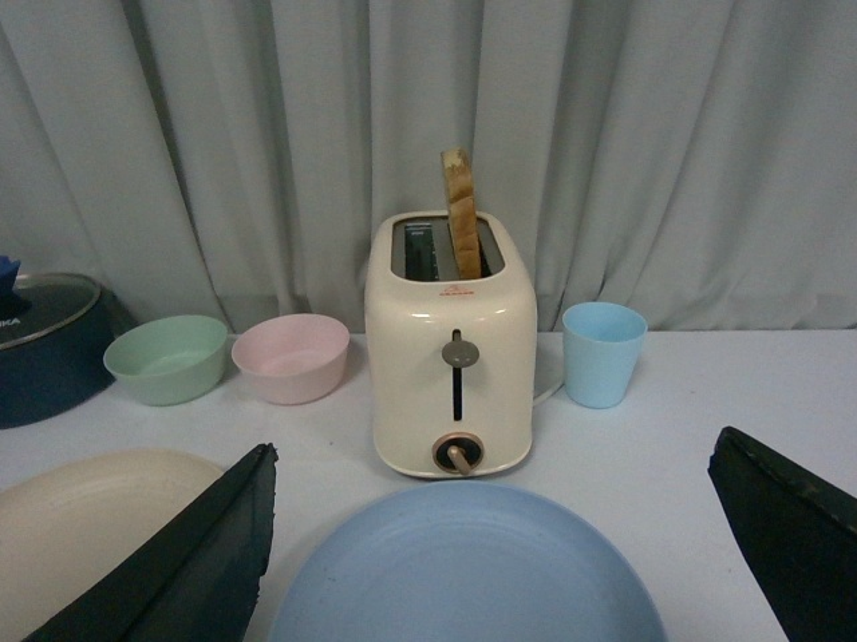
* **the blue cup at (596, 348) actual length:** 98 millimetres
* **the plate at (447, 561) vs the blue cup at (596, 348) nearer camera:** the plate
